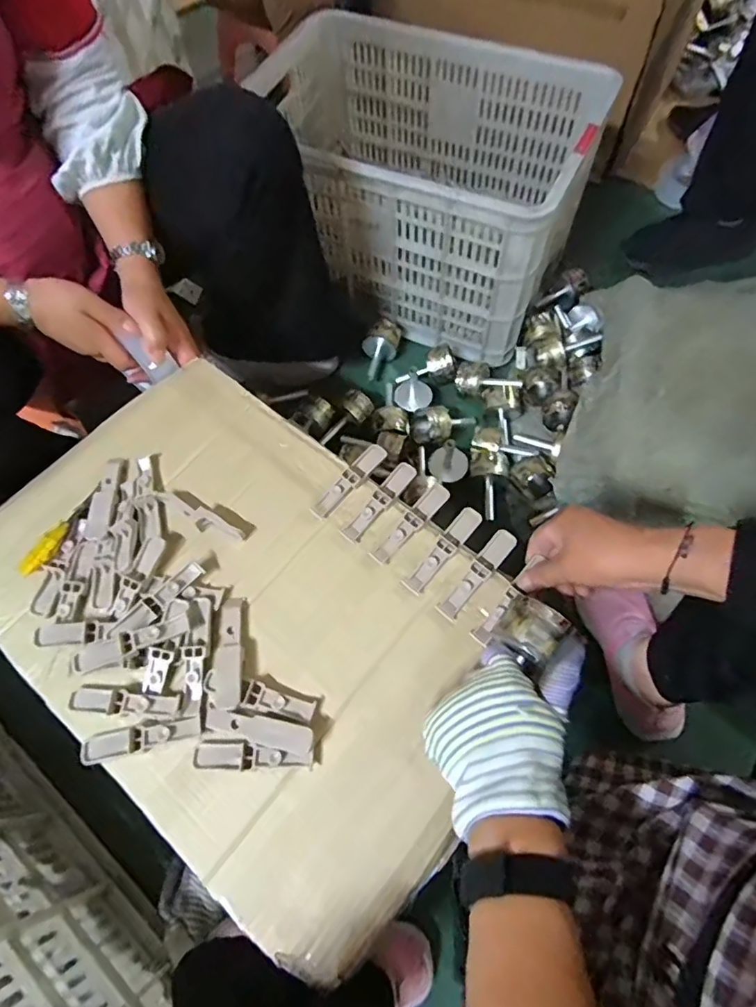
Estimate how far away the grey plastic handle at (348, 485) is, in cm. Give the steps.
Opposite edges: (381, 447), (316, 516)
Physical span ≈ 9.6 cm
Span in pixels = sqrt((381 - 316)^2 + (516 - 447)^2) = 95 px
Focal length ≈ 530 px
Distance = focal length * physical span / span in pixels = 530 * 9.6 / 95 = 53.6 cm
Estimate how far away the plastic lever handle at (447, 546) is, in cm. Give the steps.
Opposite edges: (476, 511), (411, 591)
Physical span ≈ 9.9 cm
Span in pixels = sqrt((476 - 411)^2 + (591 - 511)^2) = 103 px
Distance = focal length * physical span / span in pixels = 530 * 9.9 / 103 = 50.9 cm
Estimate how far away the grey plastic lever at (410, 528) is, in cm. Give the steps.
Opposite edges: (444, 487), (377, 561)
Physical span ≈ 9.6 cm
Span in pixels = sqrt((444 - 377)^2 + (561 - 487)^2) = 100 px
Distance = focal length * physical span / span in pixels = 530 * 9.6 / 100 = 50.9 cm
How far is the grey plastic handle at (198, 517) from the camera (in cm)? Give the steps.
Opposite edges: (165, 491), (238, 540)
Physical span ≈ 8.6 cm
Span in pixels = sqrt((238 - 165)^2 + (540 - 491)^2) = 88 px
Distance = focal length * physical span / span in pixels = 530 * 8.6 / 88 = 51.8 cm
